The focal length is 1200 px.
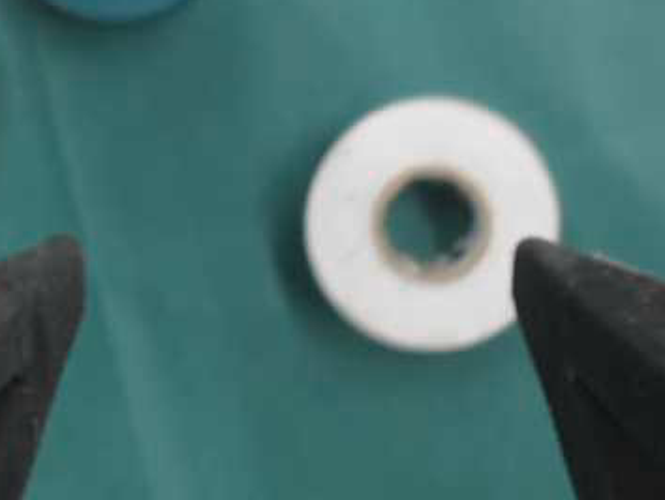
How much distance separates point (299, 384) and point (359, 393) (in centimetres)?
2.0

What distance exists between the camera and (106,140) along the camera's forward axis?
1.243 feet

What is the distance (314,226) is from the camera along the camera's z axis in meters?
0.368

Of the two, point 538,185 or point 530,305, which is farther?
point 538,185

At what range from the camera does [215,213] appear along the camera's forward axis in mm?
382

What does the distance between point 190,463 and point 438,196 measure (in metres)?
0.117

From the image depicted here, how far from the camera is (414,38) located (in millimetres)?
384

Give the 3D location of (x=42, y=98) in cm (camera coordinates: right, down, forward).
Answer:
(-9.2, -4.8, 37.7)

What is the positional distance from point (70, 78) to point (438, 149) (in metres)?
0.119

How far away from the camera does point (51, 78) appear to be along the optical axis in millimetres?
377

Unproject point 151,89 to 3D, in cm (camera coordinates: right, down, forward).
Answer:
(-5.8, -5.1, 37.9)

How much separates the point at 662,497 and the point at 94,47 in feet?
0.940

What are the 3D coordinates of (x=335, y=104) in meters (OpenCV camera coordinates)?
(0.001, -0.047, 0.383)

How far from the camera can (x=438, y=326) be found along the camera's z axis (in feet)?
1.211

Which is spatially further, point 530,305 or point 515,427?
point 515,427

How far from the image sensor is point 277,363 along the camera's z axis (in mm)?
385

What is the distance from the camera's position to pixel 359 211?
0.368 meters

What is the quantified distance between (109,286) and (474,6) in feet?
0.484

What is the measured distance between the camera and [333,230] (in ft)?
1.206

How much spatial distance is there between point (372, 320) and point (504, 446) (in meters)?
0.064
